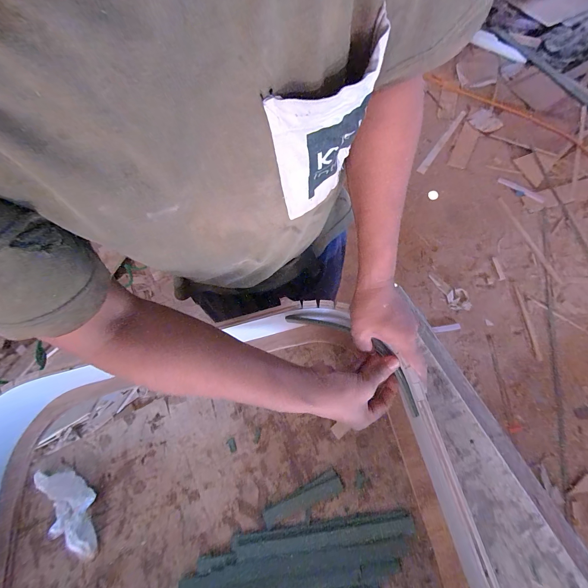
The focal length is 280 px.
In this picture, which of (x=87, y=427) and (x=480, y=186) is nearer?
(x=87, y=427)

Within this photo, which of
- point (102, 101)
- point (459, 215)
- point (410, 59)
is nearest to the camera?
point (102, 101)

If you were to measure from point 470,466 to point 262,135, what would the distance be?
1.608ft

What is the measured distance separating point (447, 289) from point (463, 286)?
79mm

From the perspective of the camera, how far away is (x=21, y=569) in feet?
1.34

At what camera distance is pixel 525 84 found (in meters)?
1.61

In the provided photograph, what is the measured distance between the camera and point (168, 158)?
0.19m

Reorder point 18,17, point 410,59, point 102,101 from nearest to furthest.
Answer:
1. point 18,17
2. point 102,101
3. point 410,59

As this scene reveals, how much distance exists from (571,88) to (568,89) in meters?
0.01

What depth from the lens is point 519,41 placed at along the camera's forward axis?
5.401 feet

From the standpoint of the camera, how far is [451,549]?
0.34 metres

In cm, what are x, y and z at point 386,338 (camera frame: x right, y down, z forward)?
(11.9, 5.7, 34.9)

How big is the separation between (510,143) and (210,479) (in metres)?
2.00

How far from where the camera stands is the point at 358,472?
0.41 m

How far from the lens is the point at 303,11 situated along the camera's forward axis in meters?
0.16

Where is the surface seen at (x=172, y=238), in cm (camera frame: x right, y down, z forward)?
(-10.9, -5.0, 26.0)

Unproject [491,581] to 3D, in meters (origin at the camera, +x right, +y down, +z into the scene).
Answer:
(0.199, 0.290, 0.263)

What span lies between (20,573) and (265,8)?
0.71 metres

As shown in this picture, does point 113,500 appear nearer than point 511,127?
Yes

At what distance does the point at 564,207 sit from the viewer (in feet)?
4.22

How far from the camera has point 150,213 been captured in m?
0.22

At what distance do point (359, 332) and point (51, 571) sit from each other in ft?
1.82

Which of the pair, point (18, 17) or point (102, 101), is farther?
point (102, 101)
